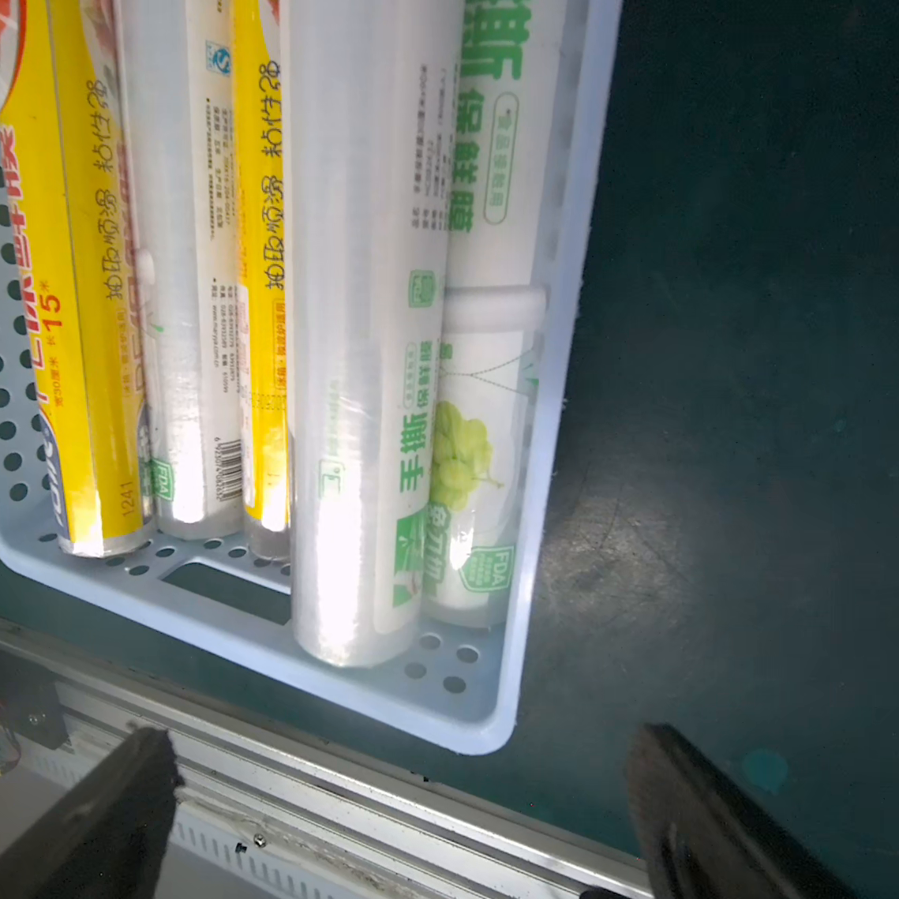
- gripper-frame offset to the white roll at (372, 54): left 8 mm, up 113 mm, forward 90 mm
